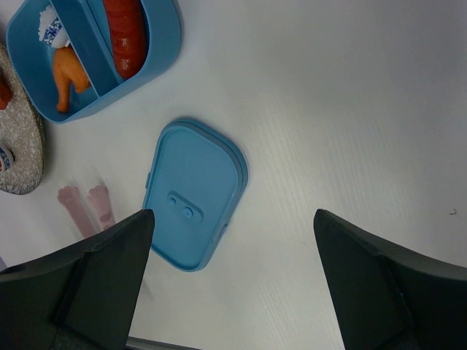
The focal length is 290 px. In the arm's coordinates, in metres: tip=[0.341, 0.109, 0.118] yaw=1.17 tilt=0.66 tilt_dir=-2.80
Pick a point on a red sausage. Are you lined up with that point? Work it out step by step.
Red sausage: pixel (124, 14)
Spot straight below the gripper: (294, 156)
Gap right in the image ≈ -0.134 m
Gap up in the image ≈ 0.109 m
Image right, in the arm's axes = (cos(yaw), sin(yaw)) = (cos(1.17), sin(1.17)) = (0.390, 0.921)
Image up, in the arm's axes = (-sin(yaw), cos(yaw)) = (-0.921, 0.390)
Move = gap right × image right + gap up × image up = -0.134 × (0.390, 0.921) + 0.109 × (-0.921, 0.390) = (-0.153, -0.081) m
New position = tip + move = (0.341, 0.109) + (-0.153, -0.081) = (0.188, 0.028) m
Length of the move = √((-0.153)² + (-0.081)²) = 0.173 m
Lined up (within 0.02 m)? 0.173 ≥ 0.02, so no
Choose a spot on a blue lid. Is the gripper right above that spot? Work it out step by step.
Blue lid: pixel (198, 175)
Spot straight below the gripper: (294, 156)
Gap right in the image ≈ -0.092 m
Gap up in the image ≈ -0.031 m
Image right, in the arm's axes = (cos(yaw), sin(yaw)) = (cos(1.17), sin(1.17)) = (0.390, 0.921)
Image up, in the arm's axes = (-sin(yaw), cos(yaw)) = (-0.921, 0.390)
Move = gap right × image right + gap up × image up = -0.092 × (0.390, 0.921) + (-0.031) × (-0.921, 0.390) = (-0.007, -0.097) m
New position = tip + move = (0.341, 0.109) + (-0.007, -0.097) = (0.334, 0.012) m
Length of the move = √((-0.007)² + (-0.097)²) = 0.097 m
Lined up (within 0.02 m)? 0.097 ≥ 0.02, so no
